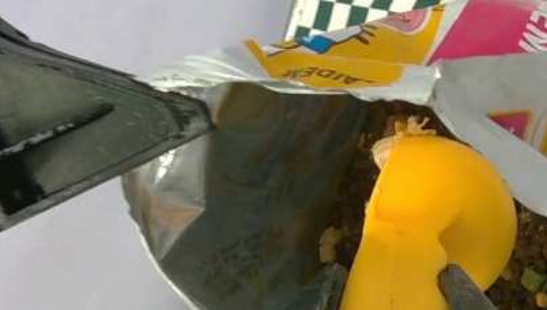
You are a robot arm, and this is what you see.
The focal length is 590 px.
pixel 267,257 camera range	31 cm.
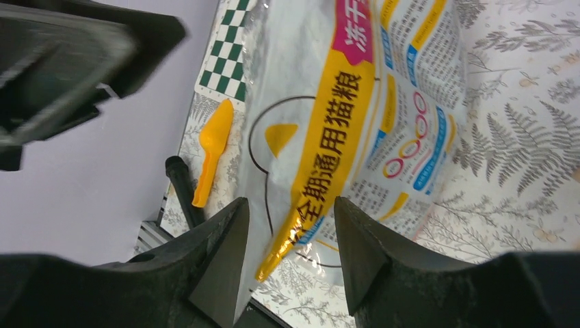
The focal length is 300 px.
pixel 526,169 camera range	31 cm.
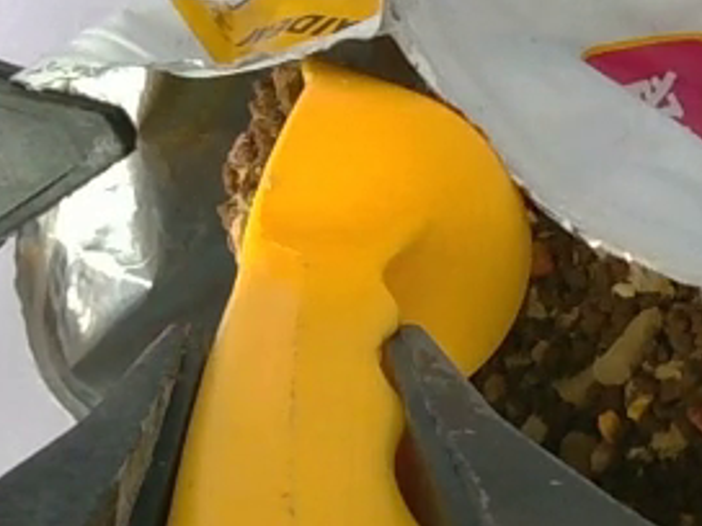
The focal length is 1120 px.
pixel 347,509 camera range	10 cm.
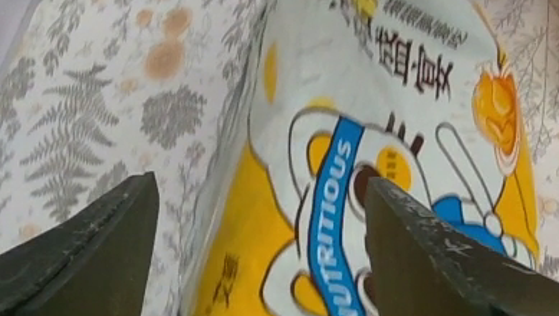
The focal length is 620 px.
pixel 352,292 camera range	23 cm.
